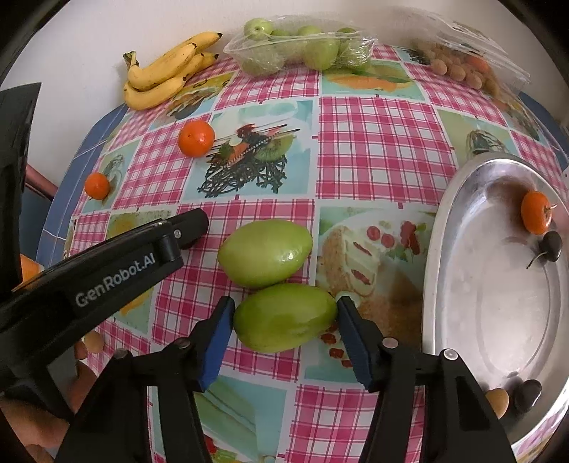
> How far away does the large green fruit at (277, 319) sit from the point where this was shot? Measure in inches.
Somewhere near 4.0 inches.
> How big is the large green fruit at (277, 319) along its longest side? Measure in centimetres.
It measures roughly 5.4 centimetres.
